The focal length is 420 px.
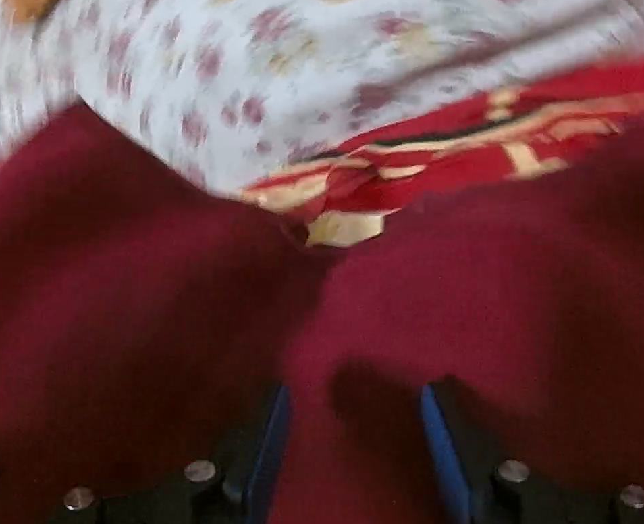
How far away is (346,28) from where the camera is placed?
0.234m

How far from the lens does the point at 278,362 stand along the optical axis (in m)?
0.137

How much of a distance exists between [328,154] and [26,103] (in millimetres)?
475

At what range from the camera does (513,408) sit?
9.9cm

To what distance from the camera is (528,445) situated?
0.299ft

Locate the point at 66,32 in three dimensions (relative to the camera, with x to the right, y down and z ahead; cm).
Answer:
(-28.9, -25.9, 34.6)

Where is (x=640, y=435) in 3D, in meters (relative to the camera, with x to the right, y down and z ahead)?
(0.083, 0.044, 0.077)

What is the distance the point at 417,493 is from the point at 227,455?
0.049 meters

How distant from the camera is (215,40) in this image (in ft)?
0.936

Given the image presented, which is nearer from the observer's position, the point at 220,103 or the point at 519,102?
the point at 519,102

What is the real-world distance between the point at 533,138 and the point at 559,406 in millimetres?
157

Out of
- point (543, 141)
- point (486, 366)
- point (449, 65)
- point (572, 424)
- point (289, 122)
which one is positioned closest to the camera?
point (572, 424)

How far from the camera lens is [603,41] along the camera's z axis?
0.171 meters

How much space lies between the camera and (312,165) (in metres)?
0.293

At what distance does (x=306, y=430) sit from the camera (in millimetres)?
117

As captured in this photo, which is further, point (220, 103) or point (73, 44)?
point (73, 44)

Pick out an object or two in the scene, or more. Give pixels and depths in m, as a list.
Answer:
- maroon garment [572,311]: 0.106 m

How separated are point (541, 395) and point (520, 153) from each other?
0.146m
